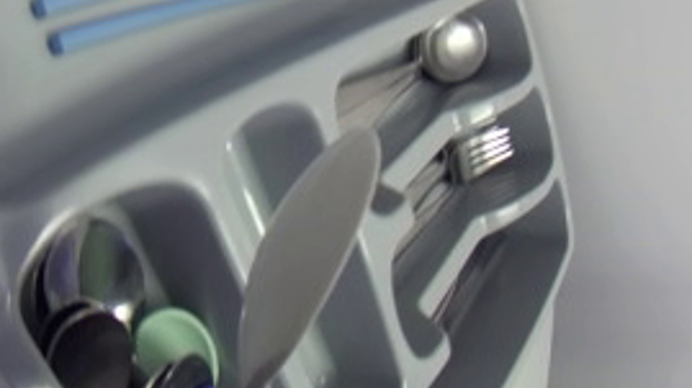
Q1. dist the spot at 86,127 to the spot at 523,104? (in m) No need to be exact.
A1. 0.30 metres

Q2. Which object, the spot at 680,255 or the spot at 523,104, has more distance to the camera?
A2. the spot at 680,255

Q3. What's the 3D distance the spot at 680,255 to the fork seen at 477,155? (in m) No need to be exact.
A3. 0.42 metres

Q4. Does the spot at 451,68 appear deeper in the image than the spot at 27,73? Reply YES or NO.
A4. YES

Q5. please estimate depth for the fork seen at 477,155
(in m) No need to be exact.
A5. 0.37 metres

Q6. The spot at 451,227 or the spot at 86,127: which one is farther away from the camera?
A6. the spot at 451,227

Q7. Tell me the distance from the viewpoint to the spot at 464,317. (in m) No need to be exact.
A7. 0.36 metres

Q8. Compute the norm of the vector from the spot at 451,68 to the spot at 464,317. (in m) No need to be exact.
A8. 0.15 metres

